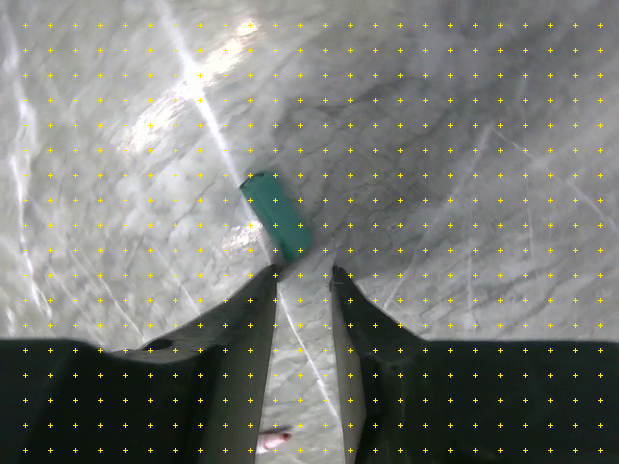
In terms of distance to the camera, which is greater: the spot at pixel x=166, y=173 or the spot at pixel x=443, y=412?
The spot at pixel x=166, y=173.

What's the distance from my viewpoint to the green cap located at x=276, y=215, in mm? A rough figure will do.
133 mm.

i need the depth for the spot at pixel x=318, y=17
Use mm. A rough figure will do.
103 mm.

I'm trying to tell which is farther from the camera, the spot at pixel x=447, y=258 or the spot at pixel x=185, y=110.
The spot at pixel x=447, y=258.

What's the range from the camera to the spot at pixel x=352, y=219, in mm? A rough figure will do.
136 mm.

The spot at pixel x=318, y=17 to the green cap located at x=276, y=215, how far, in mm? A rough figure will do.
63 mm.

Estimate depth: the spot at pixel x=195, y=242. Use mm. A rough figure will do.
147 mm.

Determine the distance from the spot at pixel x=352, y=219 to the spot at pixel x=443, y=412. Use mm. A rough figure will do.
107 mm.

